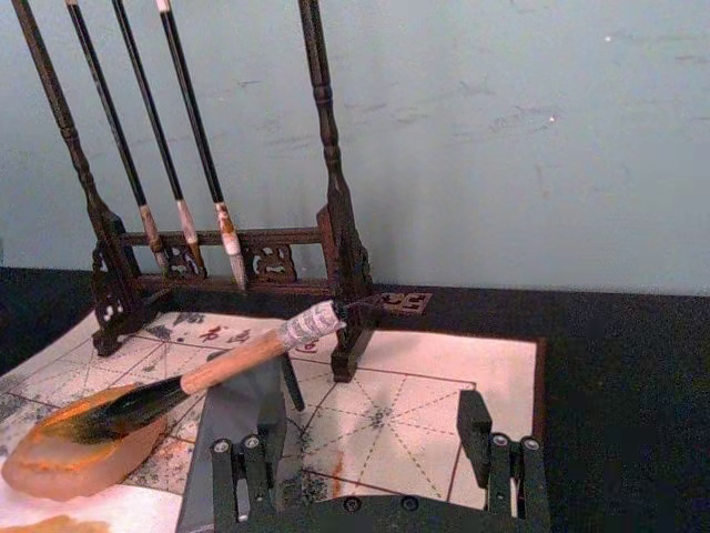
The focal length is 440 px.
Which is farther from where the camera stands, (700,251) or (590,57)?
(700,251)

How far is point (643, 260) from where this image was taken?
36.7 cm

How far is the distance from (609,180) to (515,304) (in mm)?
127

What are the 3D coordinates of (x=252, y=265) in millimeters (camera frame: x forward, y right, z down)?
(378, -86, -1)

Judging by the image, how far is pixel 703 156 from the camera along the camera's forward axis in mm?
320

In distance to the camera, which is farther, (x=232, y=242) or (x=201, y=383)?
(x=232, y=242)

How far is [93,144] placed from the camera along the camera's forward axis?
553mm

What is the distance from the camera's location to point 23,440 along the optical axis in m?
0.280

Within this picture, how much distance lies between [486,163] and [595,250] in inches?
4.77

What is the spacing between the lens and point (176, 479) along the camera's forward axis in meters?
0.274

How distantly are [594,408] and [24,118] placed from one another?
0.730m

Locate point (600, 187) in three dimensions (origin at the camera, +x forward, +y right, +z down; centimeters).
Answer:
(35.5, 20.3, -6.5)

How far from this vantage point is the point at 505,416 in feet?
0.899

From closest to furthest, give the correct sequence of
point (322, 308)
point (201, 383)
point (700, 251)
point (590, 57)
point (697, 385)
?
point (322, 308)
point (201, 383)
point (697, 385)
point (590, 57)
point (700, 251)

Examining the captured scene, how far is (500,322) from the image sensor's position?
0.368 meters

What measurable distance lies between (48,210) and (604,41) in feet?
2.402

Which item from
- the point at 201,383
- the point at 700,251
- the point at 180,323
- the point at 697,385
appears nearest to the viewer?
the point at 201,383

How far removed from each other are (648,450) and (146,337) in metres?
0.427

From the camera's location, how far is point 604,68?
12.56 inches

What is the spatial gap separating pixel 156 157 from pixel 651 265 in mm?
526

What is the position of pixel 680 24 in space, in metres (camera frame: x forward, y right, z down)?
(0.293, 0.221, -0.163)

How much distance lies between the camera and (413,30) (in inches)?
13.95

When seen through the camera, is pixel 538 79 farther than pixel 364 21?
No
